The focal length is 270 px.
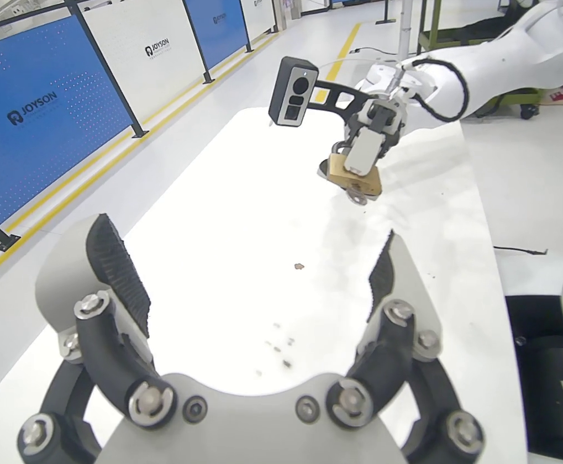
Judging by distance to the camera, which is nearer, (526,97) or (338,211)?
(338,211)

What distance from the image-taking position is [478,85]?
0.372m

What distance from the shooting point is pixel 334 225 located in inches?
16.87

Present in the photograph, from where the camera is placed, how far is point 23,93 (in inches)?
59.44

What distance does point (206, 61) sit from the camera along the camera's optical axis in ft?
10.466

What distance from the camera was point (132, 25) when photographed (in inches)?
85.32

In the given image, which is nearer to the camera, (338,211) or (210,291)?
(210,291)

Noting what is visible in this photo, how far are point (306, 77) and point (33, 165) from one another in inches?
89.35

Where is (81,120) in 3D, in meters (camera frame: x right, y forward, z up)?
(-1.590, 1.908, 0.892)

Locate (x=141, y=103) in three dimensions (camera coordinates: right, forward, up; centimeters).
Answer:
(-136.6, 241.7, 126.5)

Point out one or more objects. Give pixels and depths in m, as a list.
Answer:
- brass padlock (368,184): 0.215 m

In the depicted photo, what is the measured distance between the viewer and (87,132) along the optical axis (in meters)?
1.970

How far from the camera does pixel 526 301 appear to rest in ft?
1.845

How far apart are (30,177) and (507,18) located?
324.0cm

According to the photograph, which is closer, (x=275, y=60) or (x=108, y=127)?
(x=108, y=127)

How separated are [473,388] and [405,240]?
191 millimetres

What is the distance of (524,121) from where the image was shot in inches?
67.77

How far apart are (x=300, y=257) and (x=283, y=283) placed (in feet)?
0.166
